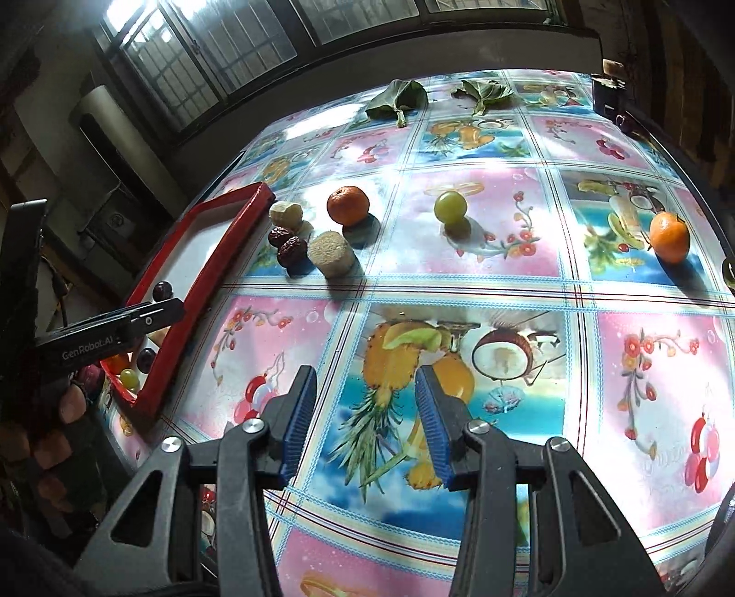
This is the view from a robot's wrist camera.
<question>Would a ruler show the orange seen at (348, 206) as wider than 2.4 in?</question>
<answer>no</answer>
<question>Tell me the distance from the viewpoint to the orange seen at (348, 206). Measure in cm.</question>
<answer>Close to 22.0 cm.</answer>
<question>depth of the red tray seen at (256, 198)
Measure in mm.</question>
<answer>Close to 295 mm.</answer>
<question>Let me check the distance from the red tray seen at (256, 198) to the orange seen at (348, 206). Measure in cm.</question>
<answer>About 14.1 cm, straight-line.</answer>
